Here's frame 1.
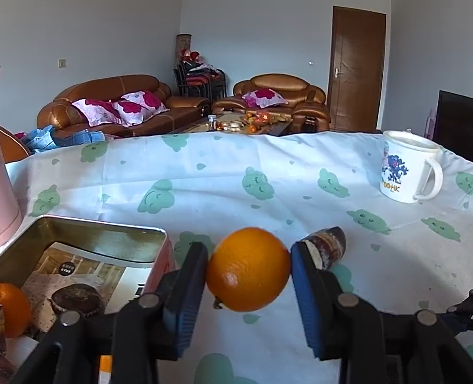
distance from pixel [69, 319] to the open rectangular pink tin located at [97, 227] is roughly 0.2 meters
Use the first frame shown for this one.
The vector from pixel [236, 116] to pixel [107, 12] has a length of 2.2 meters.
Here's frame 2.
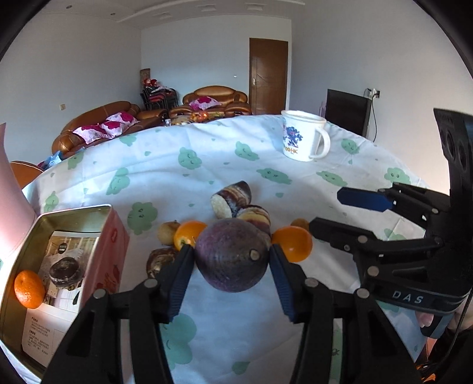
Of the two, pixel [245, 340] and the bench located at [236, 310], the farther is the bench located at [236, 310].
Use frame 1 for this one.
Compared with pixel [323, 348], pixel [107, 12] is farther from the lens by 2.4 meters.
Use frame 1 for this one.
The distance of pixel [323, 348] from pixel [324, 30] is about 4.5 meters.
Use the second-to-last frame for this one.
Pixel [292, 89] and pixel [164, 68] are 2.1 meters apart.
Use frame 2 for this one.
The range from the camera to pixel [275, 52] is 3.2 meters.
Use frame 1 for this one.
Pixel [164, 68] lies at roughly 3.9 meters from the camera.
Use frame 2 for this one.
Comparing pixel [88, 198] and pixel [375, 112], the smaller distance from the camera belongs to pixel [88, 198].
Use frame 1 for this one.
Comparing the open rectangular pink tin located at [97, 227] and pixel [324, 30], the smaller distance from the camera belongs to the open rectangular pink tin located at [97, 227].
